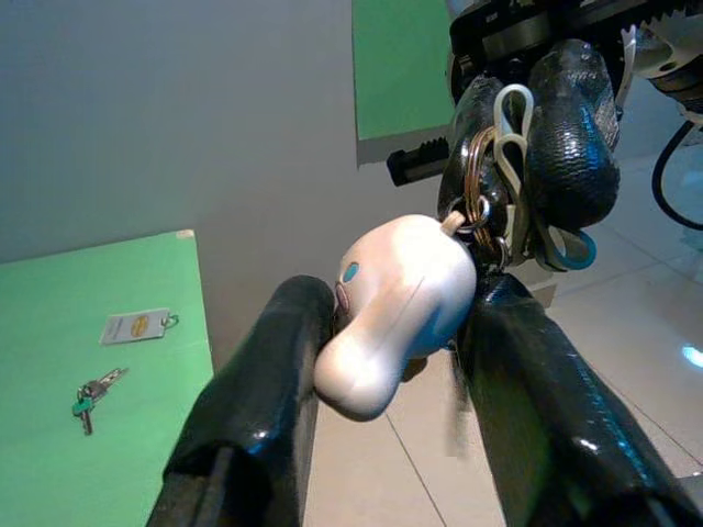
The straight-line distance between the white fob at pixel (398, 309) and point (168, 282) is six hundred twelve millimetres.
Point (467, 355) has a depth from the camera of eighty-eight millimetres.
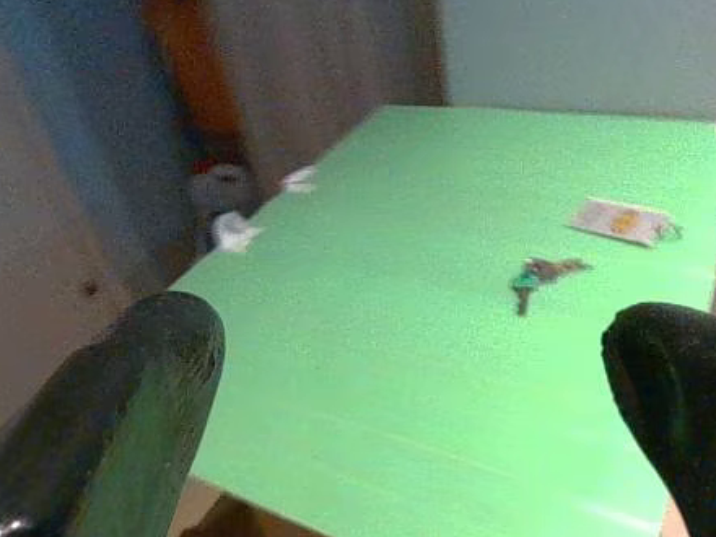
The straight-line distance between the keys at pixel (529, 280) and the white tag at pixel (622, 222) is one hundred six millimetres.
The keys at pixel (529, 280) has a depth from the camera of five hundred twenty-one millimetres.
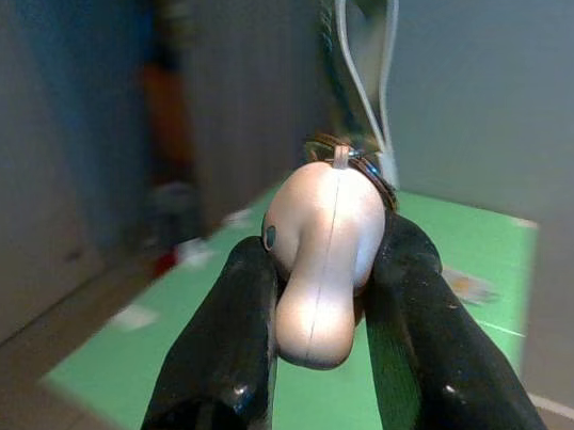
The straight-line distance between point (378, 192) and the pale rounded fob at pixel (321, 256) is nineteen millimetres.
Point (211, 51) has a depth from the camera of nine hundred twenty millimetres.
